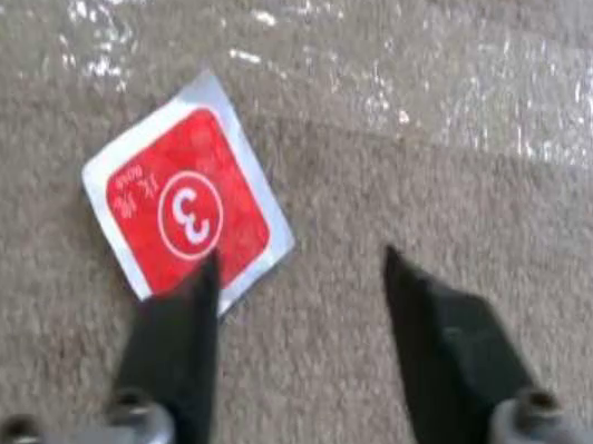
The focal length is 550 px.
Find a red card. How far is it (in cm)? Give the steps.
Position in the image: (187, 203)
Edges: (111, 245), (261, 168)
Size in pixels = √((261 − 111)² + (245 − 168)²) = 169 px
Actual size ≈ 5.7 cm
Distance from the camera = focal length × actual size / size in pixels = 550 × 5.7 / 169 = 18.6 cm
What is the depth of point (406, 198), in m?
0.23
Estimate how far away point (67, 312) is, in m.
0.17
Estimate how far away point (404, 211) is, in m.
0.23
